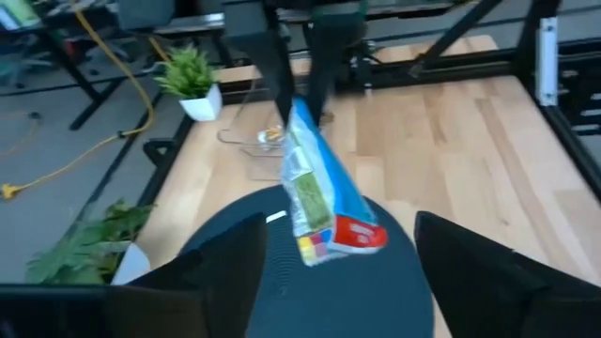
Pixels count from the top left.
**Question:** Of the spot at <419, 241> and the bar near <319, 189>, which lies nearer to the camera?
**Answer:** The spot at <419, 241> is the nearer one.

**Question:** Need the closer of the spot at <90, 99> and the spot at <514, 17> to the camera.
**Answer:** That's the spot at <514, 17>.

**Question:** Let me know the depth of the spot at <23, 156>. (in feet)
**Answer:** About 8.2 feet.

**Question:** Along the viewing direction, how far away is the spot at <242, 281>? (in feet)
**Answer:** The spot at <242, 281> sits about 0.3 feet away.

